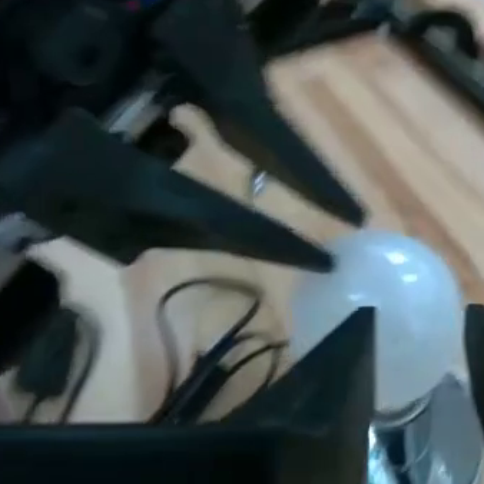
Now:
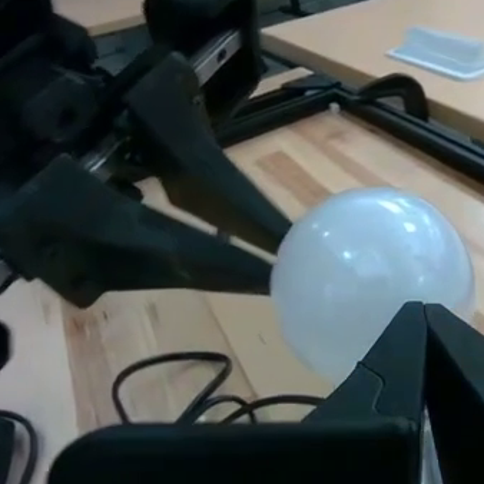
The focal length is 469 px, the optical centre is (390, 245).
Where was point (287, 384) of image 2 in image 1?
hidden
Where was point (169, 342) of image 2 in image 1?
[209, 263]
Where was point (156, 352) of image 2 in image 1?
[200, 274]
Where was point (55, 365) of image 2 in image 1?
[109, 268]
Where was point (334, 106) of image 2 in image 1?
[384, 26]
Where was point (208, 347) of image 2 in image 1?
[245, 276]
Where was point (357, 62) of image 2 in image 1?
out of view
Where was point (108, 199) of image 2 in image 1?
moved
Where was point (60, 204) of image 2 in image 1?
moved
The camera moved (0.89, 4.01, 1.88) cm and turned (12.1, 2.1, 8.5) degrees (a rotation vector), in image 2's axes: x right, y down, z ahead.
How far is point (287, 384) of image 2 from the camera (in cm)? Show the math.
Same point in image 1: hidden, so can't triangulate
Depth ≈ 26.9 cm
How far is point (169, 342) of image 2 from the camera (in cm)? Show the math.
Same point in image 1: (209, 263)
Lens distortion: small
With the camera's turn undone = (209, 263) rotated by (-12.1, -2.1, -8.5) degrees = (194, 395)
Parallax in y = 395 - 342 = 53 px
Pixels from centre = 395 - 245 = 150 px
Depth = (focal length × move down - pixels from centre × move ahead) / parallax = (469 × 4.01 - 150 × 1.88) / 53 = (1880.69 - 282) / 53 = 1598.69 / 53 = 30.2 cm
